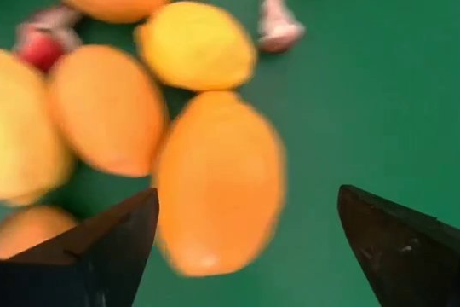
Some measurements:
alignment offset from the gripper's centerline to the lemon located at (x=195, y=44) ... 2.5 cm to the left and 5.9 cm up.
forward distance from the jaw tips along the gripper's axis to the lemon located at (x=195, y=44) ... 8.4 cm.
